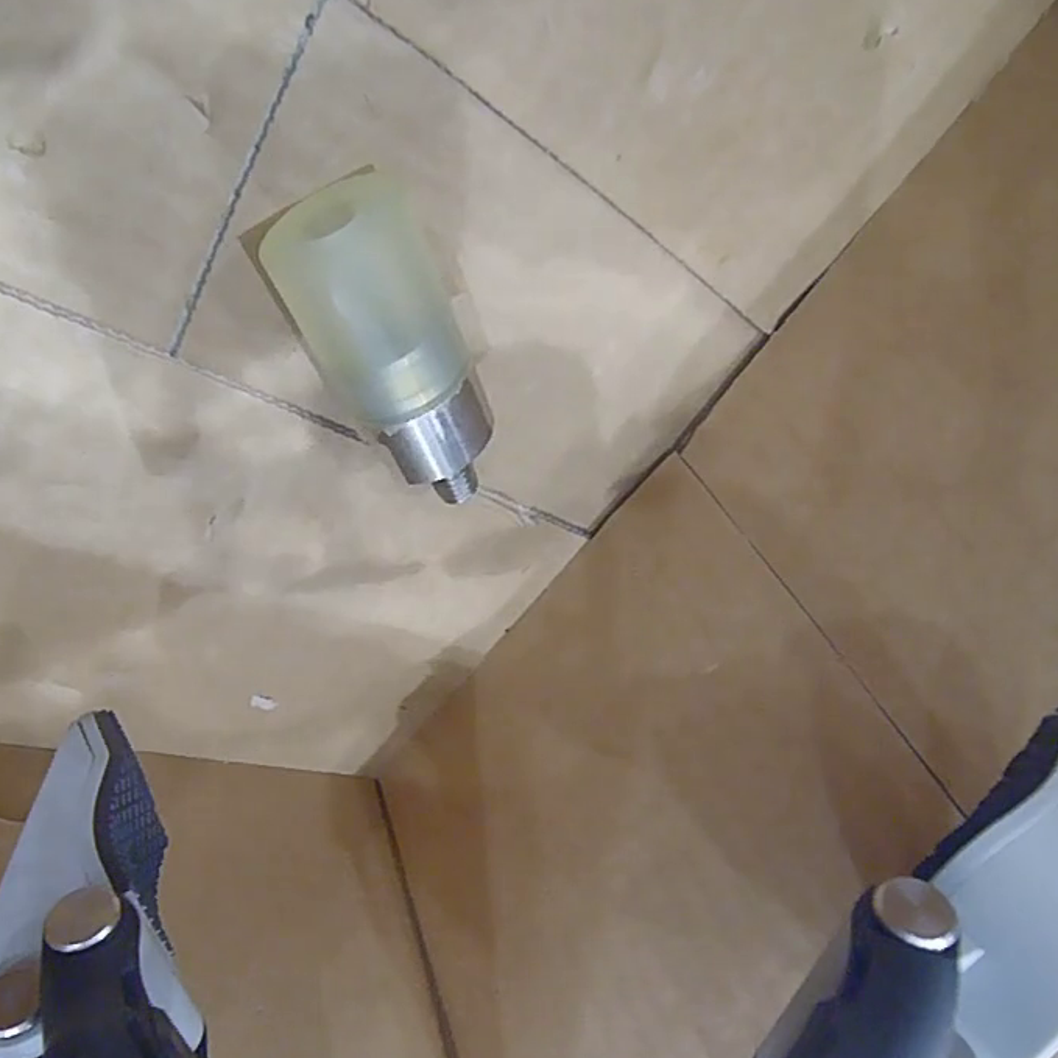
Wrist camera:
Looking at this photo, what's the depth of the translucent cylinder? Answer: 11.7 cm.
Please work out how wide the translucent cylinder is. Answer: 2.6 cm.
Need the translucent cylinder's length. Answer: 6.1 cm.
